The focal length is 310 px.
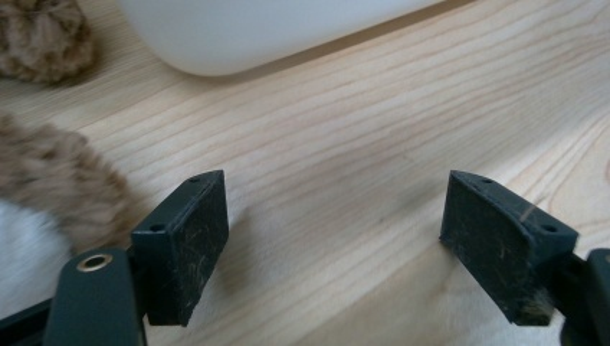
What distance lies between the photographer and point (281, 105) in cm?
12.9

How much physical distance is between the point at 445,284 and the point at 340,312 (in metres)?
0.034

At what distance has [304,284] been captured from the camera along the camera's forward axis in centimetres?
9.7

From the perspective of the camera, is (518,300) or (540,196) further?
(540,196)

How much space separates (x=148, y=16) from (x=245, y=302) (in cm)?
9.7

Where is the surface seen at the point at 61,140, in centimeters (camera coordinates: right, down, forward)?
(-6.5, -0.9, 8.2)

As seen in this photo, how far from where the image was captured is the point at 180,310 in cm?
6.5

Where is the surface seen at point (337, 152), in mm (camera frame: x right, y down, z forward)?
(12, -8, 119)

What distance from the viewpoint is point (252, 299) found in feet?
0.313

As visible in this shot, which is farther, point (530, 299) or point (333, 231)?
point (333, 231)

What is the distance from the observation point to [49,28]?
0.110 meters

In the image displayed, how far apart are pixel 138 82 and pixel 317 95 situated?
78mm

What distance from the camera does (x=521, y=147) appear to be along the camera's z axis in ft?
0.392

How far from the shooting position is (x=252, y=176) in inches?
4.50

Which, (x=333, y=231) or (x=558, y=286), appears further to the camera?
(x=333, y=231)

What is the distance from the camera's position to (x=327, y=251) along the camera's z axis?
0.102 meters

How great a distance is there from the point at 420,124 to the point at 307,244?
0.217ft

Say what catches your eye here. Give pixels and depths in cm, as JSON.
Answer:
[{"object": "bin", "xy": [252, 28], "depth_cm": 10.8}]
